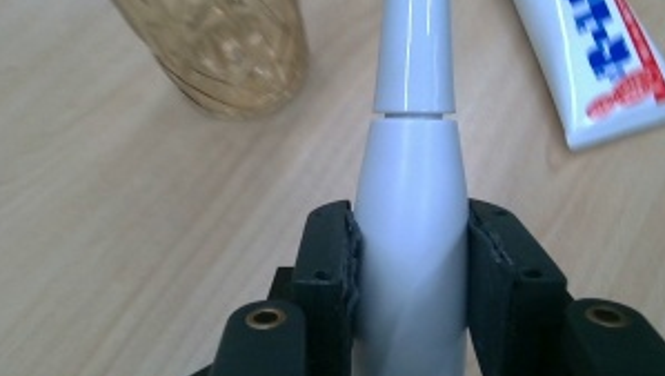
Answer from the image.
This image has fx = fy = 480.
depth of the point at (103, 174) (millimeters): 245
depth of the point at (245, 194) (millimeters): 231
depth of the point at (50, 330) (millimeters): 214
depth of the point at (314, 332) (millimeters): 76
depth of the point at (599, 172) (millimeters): 213
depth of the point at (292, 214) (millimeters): 223
